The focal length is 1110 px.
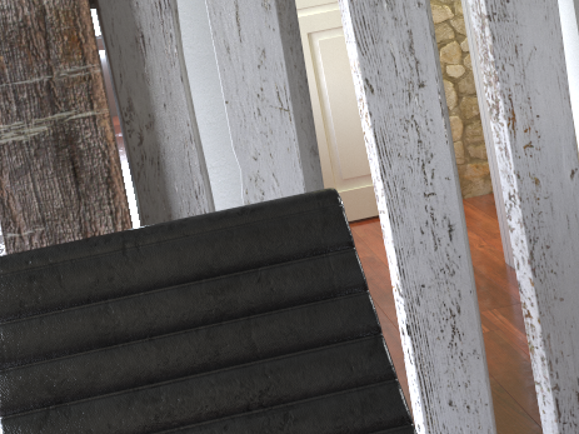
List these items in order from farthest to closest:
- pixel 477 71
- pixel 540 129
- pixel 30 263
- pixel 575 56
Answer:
pixel 477 71 > pixel 575 56 > pixel 540 129 > pixel 30 263

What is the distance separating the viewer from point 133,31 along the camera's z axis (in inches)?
60.8

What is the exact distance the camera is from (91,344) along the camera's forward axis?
128 centimetres

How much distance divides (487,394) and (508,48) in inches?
20.6

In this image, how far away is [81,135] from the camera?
5.01 ft

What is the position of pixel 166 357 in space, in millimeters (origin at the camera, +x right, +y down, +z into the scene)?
(-140, 157, 1288)

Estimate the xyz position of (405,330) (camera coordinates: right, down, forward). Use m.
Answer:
(0.17, 0.17, 1.71)

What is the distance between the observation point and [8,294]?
1.26 metres

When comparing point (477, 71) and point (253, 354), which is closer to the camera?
point (253, 354)

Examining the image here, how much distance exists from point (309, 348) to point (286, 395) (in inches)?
2.3

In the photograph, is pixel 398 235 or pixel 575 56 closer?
pixel 398 235

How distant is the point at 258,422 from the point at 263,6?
0.60 meters

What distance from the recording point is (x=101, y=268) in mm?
1268

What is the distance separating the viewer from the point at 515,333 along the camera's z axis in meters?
3.62

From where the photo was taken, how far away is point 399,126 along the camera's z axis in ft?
5.37

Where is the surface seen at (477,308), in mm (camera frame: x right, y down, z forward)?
(280, 133, 1719)

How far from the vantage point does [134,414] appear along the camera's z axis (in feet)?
4.21

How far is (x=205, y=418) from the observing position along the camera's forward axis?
4.24 feet

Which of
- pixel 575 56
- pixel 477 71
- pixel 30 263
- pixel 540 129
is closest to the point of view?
pixel 30 263

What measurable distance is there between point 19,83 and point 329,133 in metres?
3.75

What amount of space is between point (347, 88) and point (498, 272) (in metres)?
1.32

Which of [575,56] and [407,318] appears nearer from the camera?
[407,318]

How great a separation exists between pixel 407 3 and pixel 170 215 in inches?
18.2
